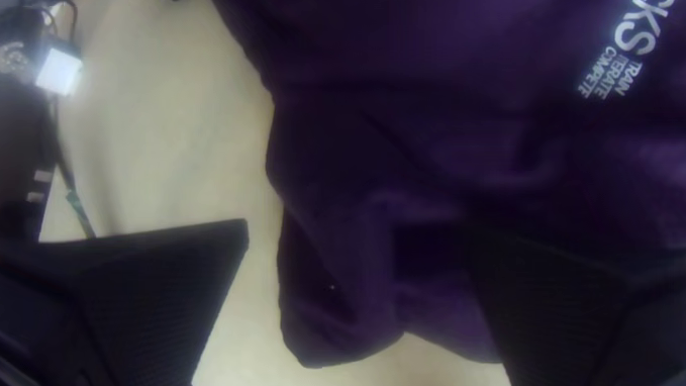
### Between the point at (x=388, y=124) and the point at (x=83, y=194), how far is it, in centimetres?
35.4

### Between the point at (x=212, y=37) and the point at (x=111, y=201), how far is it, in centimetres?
18.6

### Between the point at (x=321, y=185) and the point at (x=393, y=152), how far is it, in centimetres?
3.4

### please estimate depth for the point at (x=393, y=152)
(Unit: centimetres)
14.5

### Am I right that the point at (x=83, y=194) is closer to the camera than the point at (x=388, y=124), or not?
No

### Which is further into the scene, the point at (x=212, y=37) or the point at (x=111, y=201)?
point at (x=111, y=201)

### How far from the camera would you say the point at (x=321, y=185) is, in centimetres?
14.8

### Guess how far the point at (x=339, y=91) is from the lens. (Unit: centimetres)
15.9

